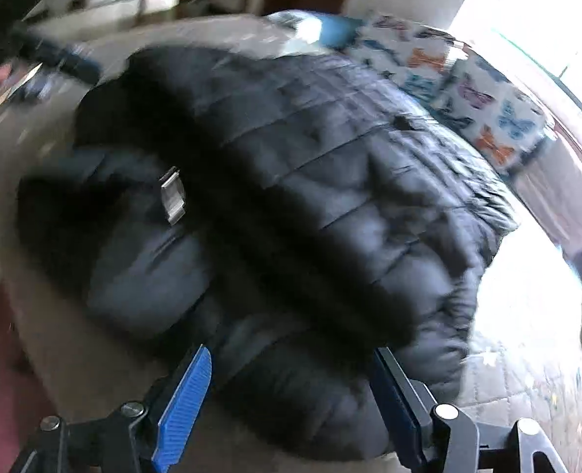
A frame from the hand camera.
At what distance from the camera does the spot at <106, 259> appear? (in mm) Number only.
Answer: 137
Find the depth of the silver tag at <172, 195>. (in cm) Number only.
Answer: 16.9
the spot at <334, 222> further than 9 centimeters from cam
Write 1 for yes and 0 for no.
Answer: 1
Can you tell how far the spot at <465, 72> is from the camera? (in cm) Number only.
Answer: 115.1
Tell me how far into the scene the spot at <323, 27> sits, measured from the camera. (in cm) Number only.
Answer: 118.9
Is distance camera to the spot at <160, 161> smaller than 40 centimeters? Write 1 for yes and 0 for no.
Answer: 1
